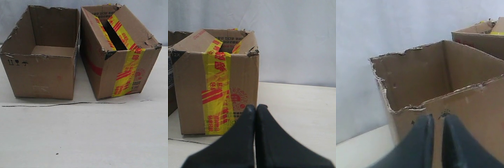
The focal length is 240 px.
- I need to know which is nearer the camera, the plain box at pixel 489,115 or the surface at 340,90.
= plain box at pixel 489,115
- Range to the surface at 415,120, in meters? Digits only.
= 0.315
- distance camera the surface at 375,6
Give it in meters. Digits only.
= 0.580
- What's the depth of the surface at 376,1 in this frame, in meters? Digits only.
= 0.577
- What's the length of the vector from the surface at 337,53 to the plain box at pixel 489,115, in meters? Digits only.
= 0.399
- Measure the straight-line distance from the surface at 479,118 to the surface at 343,97. Give it in meters. Digits only.
= 0.396
